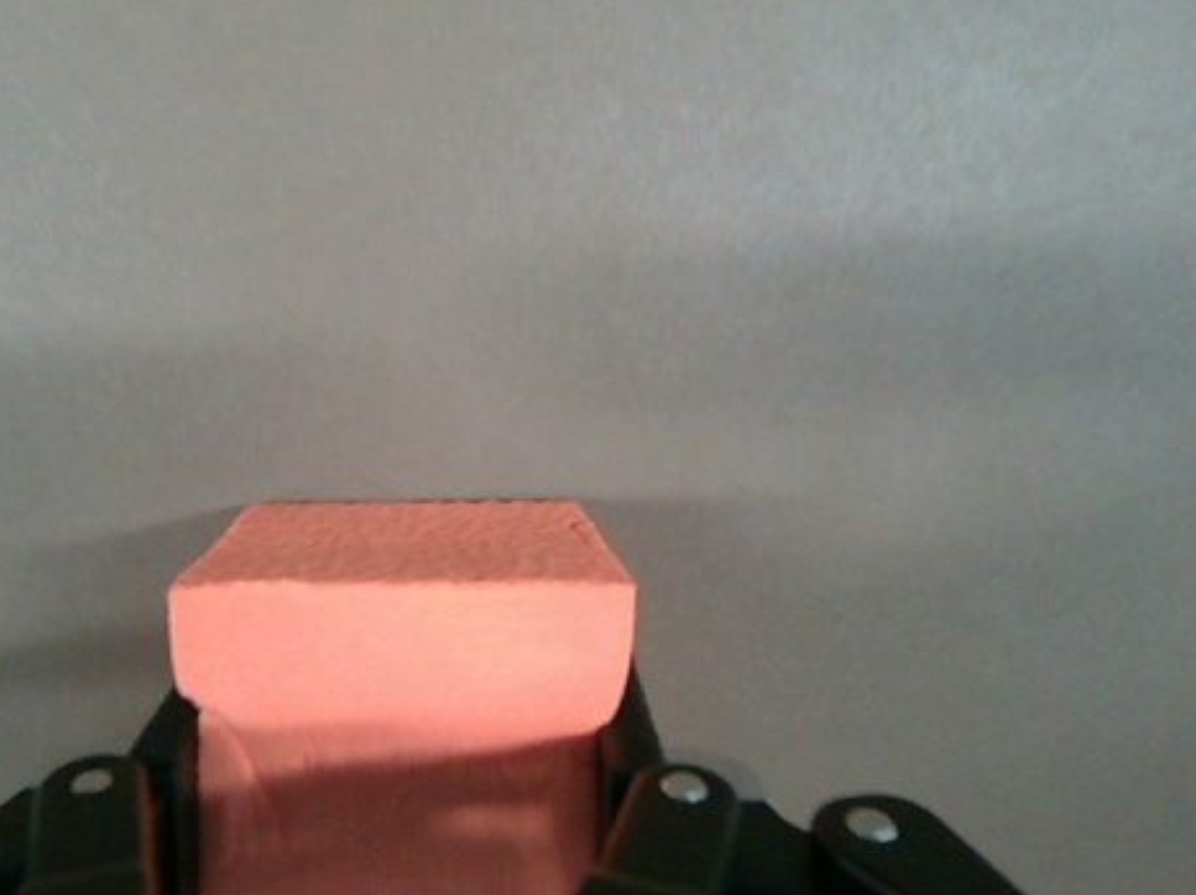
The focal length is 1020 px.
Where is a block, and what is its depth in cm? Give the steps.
Position in the image: (403, 671)
Edges: (202, 733), (594, 733)
Span in pixels = 594 - 202 = 392 px
True span ≈ 5.1 cm
Distance = focal length · true span / span in pixels = 1020 · 5.1 / 392 = 13.3 cm
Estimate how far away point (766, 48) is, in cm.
18.2
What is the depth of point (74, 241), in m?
0.177
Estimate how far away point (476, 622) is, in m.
0.129
